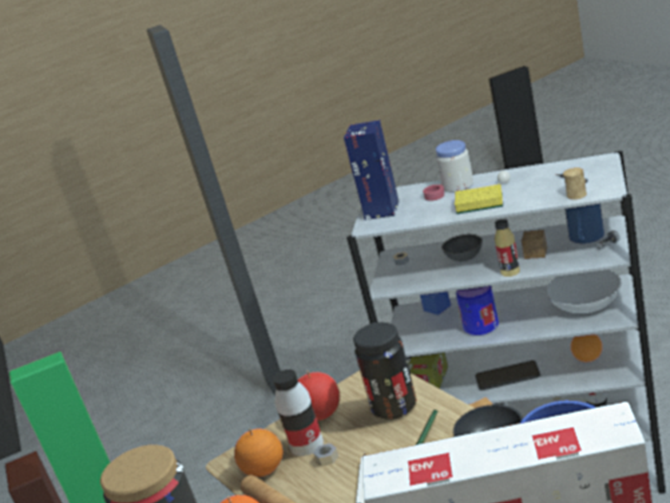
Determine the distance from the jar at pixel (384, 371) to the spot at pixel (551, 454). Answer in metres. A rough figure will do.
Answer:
0.5 m.
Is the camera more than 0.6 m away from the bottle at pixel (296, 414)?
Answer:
Yep.
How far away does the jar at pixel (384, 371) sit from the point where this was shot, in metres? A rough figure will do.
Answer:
1.3 m.
